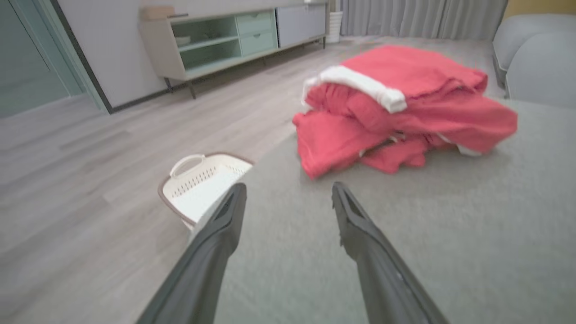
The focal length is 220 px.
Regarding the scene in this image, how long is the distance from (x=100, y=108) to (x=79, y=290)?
4.868 feet

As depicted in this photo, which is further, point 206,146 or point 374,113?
point 206,146

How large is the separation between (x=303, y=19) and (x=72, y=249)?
250.5cm

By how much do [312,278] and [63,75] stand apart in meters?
2.77

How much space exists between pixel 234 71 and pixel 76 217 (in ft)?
5.93

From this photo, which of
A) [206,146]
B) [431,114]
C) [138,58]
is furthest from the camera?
[138,58]

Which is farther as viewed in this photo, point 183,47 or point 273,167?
point 183,47

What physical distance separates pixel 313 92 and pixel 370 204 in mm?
157

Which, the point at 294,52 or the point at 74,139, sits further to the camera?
the point at 294,52

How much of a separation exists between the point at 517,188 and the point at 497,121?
6.4 cm

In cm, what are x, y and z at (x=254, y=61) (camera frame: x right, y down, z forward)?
(-36.5, -117.1, 231.3)

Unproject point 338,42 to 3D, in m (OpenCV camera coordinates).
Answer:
(0.686, -1.798, 3.007)

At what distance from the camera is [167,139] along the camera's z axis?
1.18 m

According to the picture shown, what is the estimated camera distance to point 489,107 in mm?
197

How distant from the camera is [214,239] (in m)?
0.07

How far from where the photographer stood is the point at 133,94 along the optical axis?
1.59m

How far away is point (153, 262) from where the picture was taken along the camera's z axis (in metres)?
0.62

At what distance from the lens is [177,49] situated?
1374 mm

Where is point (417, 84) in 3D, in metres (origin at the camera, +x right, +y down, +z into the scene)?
(0.118, -0.080, 0.198)

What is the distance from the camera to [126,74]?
1.51 meters

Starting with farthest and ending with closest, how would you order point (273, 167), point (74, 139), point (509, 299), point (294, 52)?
point (294, 52) → point (74, 139) → point (273, 167) → point (509, 299)

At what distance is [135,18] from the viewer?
56.25 inches

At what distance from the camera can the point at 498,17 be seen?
7.867 feet
